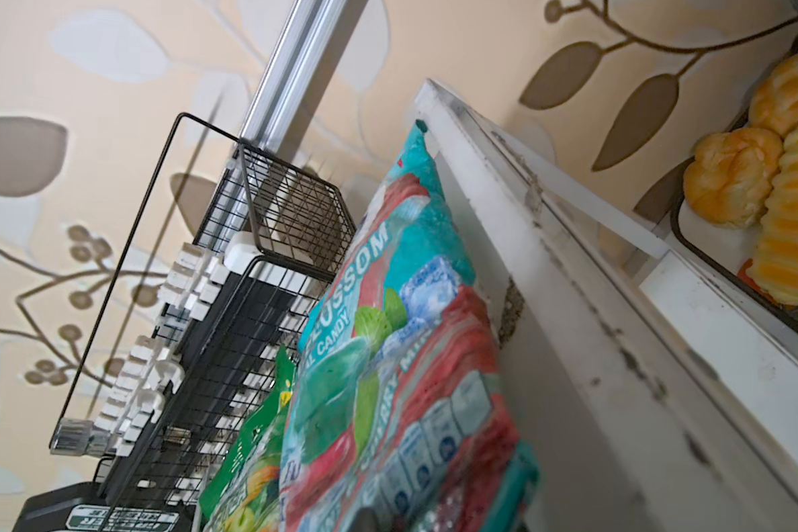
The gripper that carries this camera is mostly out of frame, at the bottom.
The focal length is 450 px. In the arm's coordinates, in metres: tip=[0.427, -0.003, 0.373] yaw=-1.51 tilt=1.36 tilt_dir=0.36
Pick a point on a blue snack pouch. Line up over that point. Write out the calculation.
Blue snack pouch: at (388, 369)
Spot straight below the gripper: (431, 529)
Gap right in the picture ~ -0.009 m
Gap up in the picture ~ 0.038 m
Picture right, in the arm's axes = (cos(yaw), sin(yaw)) = (cos(-1.51), sin(-1.51)) = (0.061, -0.998)
Picture up, in the arm's axes = (-sin(yaw), cos(yaw)) = (0.998, 0.061)
Move = gap right * picture right + gap up * picture up = -0.009 * (0.061, -0.998) + 0.038 * (0.998, 0.061) = (0.037, 0.011) m
New position = tip + move = (0.427, -0.003) + (0.037, 0.011) = (0.464, 0.008) m
Distance to move = sqrt(0.037**2 + 0.011**2) = 0.039 m
Already lined up (within 0.02 m)? 0.039 >= 0.02, so no
